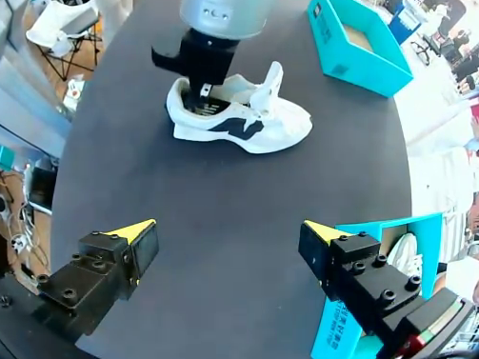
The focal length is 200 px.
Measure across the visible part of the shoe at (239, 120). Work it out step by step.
Actual size ≈ 14.4 cm
Edge pixels: (232, 76), (245, 150)
Apparent size = √((245 - 232)² + (150 - 76)²) = 75 px
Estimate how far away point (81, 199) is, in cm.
33.5
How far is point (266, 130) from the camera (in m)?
0.362
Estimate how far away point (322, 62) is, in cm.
51.2
